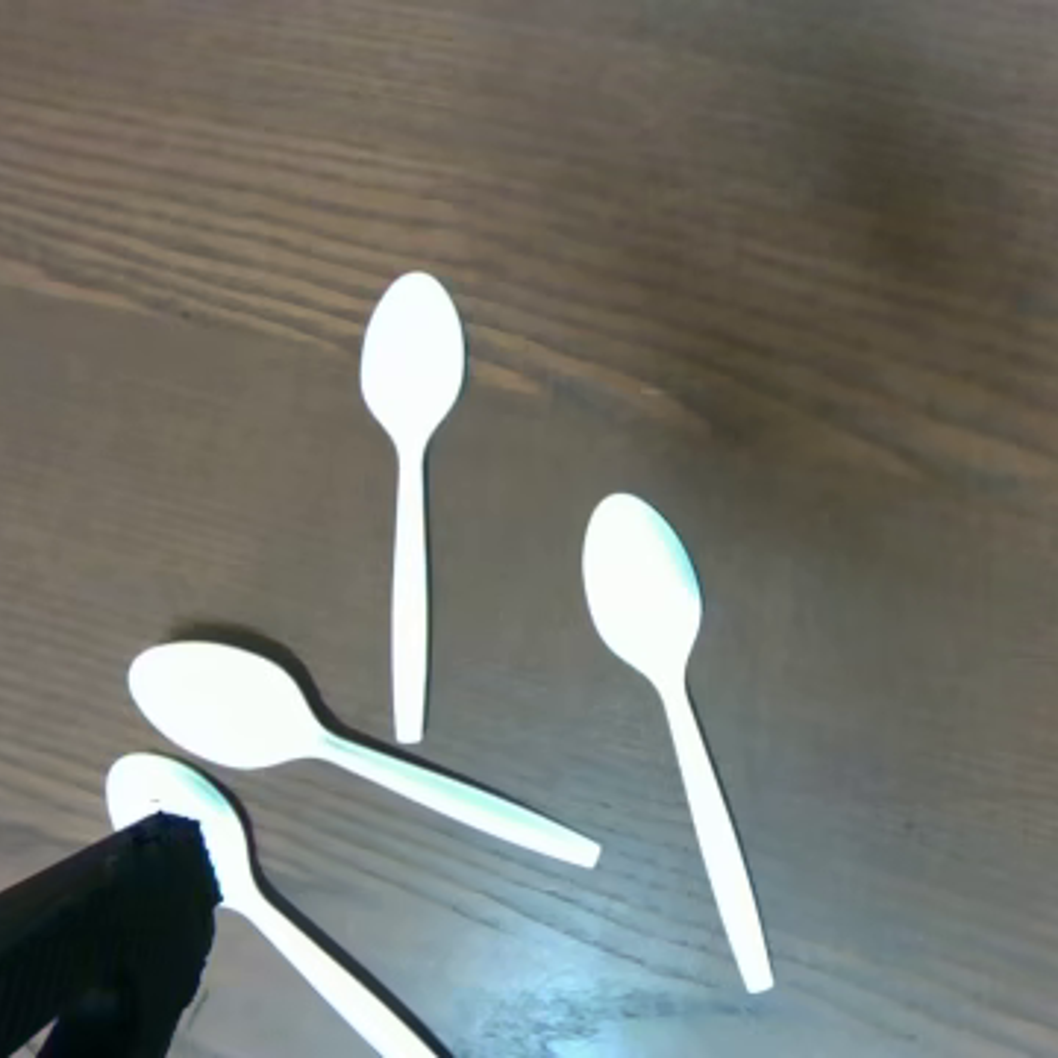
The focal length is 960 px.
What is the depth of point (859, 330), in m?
0.34
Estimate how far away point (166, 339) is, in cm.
35.5
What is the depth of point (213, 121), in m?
0.37
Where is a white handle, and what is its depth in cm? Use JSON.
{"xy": [715, 833], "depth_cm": 31.5}
